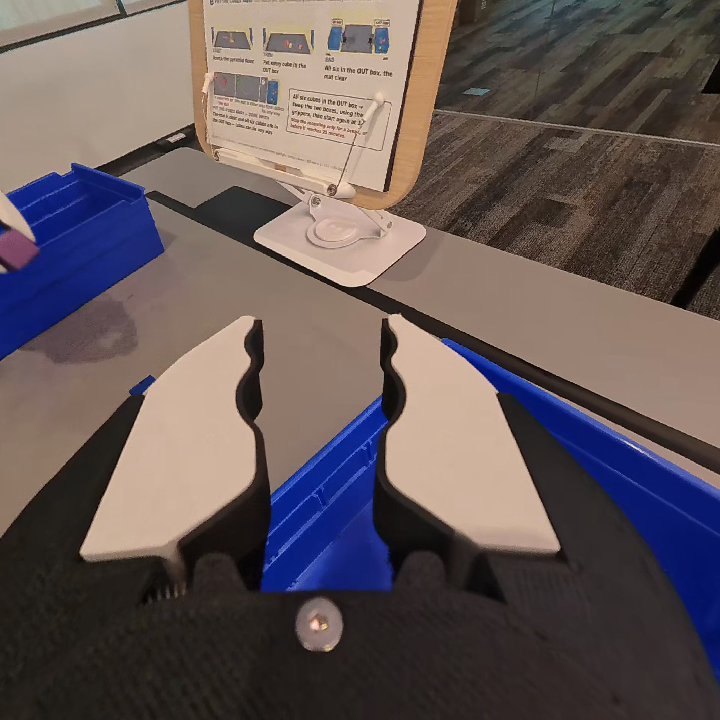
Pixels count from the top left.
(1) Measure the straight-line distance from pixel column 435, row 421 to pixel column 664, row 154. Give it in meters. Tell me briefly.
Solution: About 2.69 m apart.
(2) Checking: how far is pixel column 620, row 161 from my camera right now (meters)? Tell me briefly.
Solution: Roughly 2.09 m from the viewpoint.
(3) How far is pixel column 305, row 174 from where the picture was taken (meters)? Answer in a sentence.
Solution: Pixel column 305, row 174 sits about 0.43 m away.
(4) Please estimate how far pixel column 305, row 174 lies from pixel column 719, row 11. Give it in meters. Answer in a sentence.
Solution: That's roughly 5.24 m.
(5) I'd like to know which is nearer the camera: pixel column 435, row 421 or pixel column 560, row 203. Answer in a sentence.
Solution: Pixel column 435, row 421 is in front.
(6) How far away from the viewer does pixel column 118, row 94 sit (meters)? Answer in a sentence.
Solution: I'd estimate 2.48 m.
